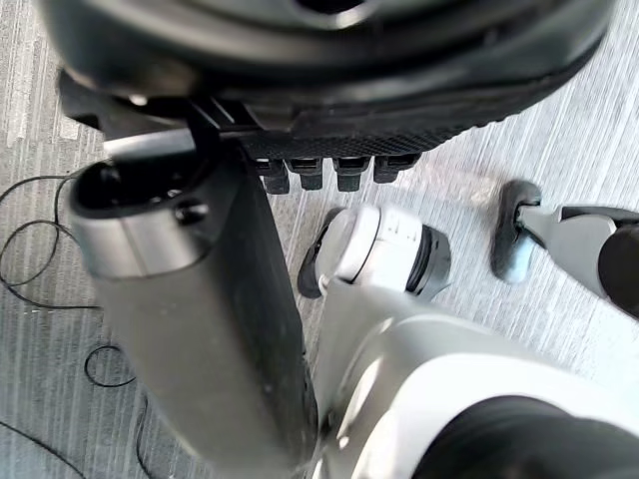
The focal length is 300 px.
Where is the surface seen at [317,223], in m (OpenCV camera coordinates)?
(-0.016, -0.044, 0.621)

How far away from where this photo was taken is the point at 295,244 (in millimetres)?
630

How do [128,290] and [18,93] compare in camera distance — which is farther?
[18,93]

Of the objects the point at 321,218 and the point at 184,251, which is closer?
the point at 184,251

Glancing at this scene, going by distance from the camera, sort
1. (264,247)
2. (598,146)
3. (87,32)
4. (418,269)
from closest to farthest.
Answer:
(87,32) → (264,247) → (418,269) → (598,146)

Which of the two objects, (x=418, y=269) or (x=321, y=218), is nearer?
(x=418, y=269)

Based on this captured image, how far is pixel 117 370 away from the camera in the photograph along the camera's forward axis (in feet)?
2.25

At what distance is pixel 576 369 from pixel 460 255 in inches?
14.33

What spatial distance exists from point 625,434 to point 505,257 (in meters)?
0.58

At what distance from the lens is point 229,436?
0.07 metres

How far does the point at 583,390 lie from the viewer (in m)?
0.11

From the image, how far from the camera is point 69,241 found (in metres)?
0.64

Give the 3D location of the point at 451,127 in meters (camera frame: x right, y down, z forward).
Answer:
(0.025, -0.023, 0.061)

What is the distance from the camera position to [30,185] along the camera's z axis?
2.069ft

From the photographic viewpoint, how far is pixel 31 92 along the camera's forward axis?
604mm

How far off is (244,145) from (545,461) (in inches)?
3.87

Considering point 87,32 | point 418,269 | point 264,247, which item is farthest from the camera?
point 418,269

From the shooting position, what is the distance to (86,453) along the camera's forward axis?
28.62 inches

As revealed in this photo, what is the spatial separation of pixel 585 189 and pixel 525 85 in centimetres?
73.1

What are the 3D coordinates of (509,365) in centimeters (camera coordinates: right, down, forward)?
(5.7, 3.8, 9.6)

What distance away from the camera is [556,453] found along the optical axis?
0.224ft

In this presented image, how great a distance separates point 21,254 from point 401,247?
0.82m

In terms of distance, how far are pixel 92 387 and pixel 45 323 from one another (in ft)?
0.58
